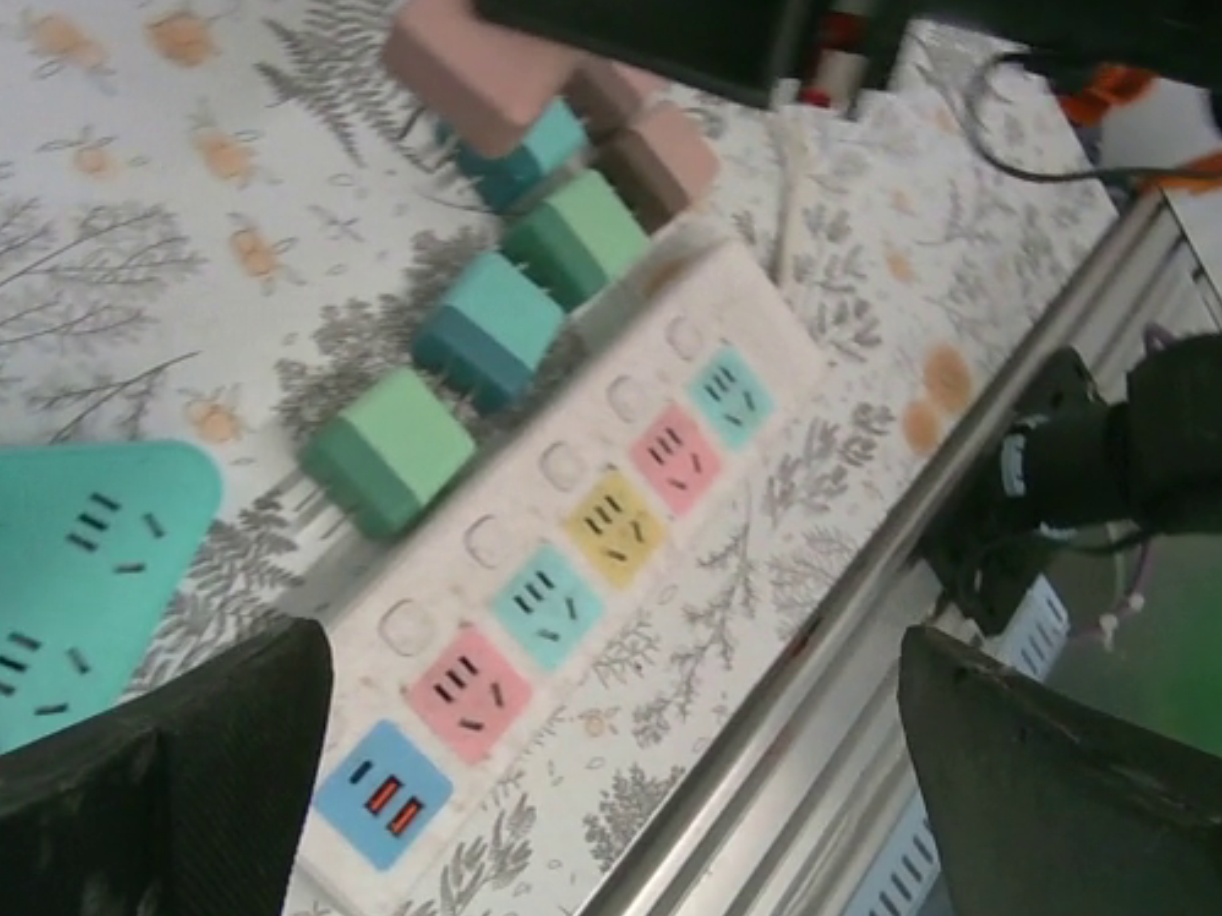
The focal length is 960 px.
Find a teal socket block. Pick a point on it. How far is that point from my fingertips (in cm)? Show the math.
Where the fingertips would meet: pixel (610, 642), depth: about 14.9 cm
Teal socket block: pixel (397, 446), depth: about 32.1 cm
Ahead = object depth - fingertip depth = 32.1 - 14.9 = 17.2 cm
Right of the fingertips: about -7.0 cm
Down from the fingertips: about -4.4 cm
Distance = sqrt(ahead^2 + right^2 + down^2) = sqrt(17.2^2 + (-7.0)^2 + (-4.4)^2) = 19.1 cm
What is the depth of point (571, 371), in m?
0.395
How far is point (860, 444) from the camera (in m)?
0.482
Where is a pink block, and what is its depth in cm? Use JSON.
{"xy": [483, 77], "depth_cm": 24.0}
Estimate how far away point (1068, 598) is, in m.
0.556
